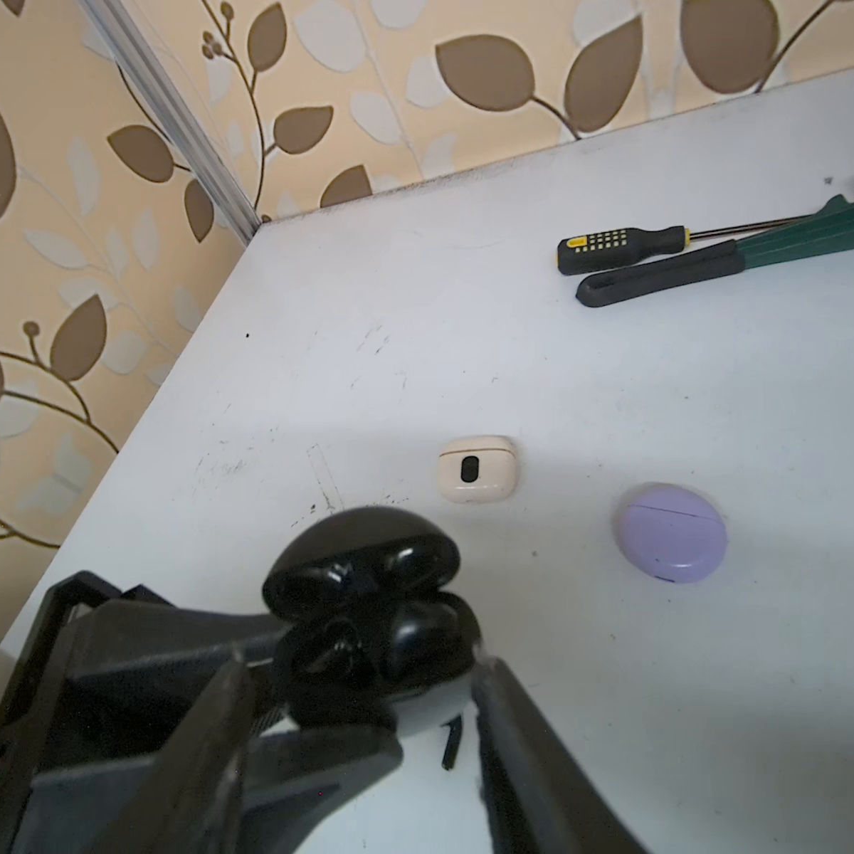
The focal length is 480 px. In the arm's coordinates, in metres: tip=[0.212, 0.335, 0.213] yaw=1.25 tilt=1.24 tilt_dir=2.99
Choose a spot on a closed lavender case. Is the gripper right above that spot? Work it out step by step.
Closed lavender case: at (671, 535)
Going straight down, the gripper lands at: (382, 701)
Error right in the picture ≈ 0.094 m
Error up in the picture ≈ 0.098 m
Picture right, in the arm's axes = (cos(yaw), sin(yaw)) = (cos(1.25), sin(1.25)) = (0.315, 0.949)
Picture up, in the arm's axes = (-sin(yaw), cos(yaw)) = (-0.949, 0.315)
Move = error right × picture right + error up × picture up = 0.094 × (0.315, 0.949) + 0.098 × (-0.949, 0.315) = (-0.063, 0.120) m
New position = tip + move = (0.212, 0.335) + (-0.063, 0.120) = (0.149, 0.455) m
Length of the move = √((-0.063)² + 0.120²) = 0.136 m
Lined up (within 0.02 m)? 0.136 ≥ 0.02, so no
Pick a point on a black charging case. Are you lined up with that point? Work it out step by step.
Black charging case: at (368, 603)
Going straight down, the gripper lands at: (382, 701)
Error right in the picture ≈ -0.001 m
Error up in the picture ≈ 0.019 m
Picture right, in the arm's axes = (cos(yaw), sin(yaw)) = (cos(1.25), sin(1.25)) = (0.315, 0.949)
Picture up, in the arm's axes = (-sin(yaw), cos(yaw)) = (-0.949, 0.315)
Move = error right × picture right + error up × picture up = -0.001 × (0.315, 0.949) + 0.019 × (-0.949, 0.315) = (-0.018, 0.005) m
New position = tip + move = (0.212, 0.335) + (-0.018, 0.005) = (0.194, 0.340) m
Length of the move = √((-0.018)² + 0.005²) = 0.019 m
Lined up (within 0.02 m)? 0.019 < 0.02, so yes
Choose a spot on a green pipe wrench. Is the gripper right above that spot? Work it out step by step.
Green pipe wrench: at (845, 222)
Going straight down, the gripper lands at: (382, 701)
Error right in the picture ≈ 0.267 m
Error up in the picture ≈ 0.269 m
Picture right, in the arm's axes = (cos(yaw), sin(yaw)) = (cos(1.25), sin(1.25)) = (0.315, 0.949)
Picture up, in the arm's axes = (-sin(yaw), cos(yaw)) = (-0.949, 0.315)
Move = error right × picture right + error up × picture up = 0.267 × (0.315, 0.949) + 0.269 × (-0.949, 0.315) = (-0.171, 0.338) m
New position = tip + move = (0.212, 0.335) + (-0.171, 0.338) = (0.041, 0.673) m
Length of the move = √((-0.171)² + 0.338²) = 0.379 m
Lined up (within 0.02 m)? 0.379 ≥ 0.02, so no
